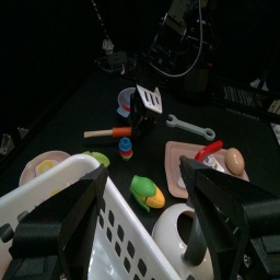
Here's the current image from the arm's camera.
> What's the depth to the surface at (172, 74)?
383 mm from the camera.
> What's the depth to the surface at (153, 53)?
383 mm from the camera.
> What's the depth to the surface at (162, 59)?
383 mm from the camera.
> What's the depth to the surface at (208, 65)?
640 mm from the camera.
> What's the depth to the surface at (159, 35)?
383 mm from the camera.
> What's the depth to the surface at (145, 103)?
388 mm from the camera.
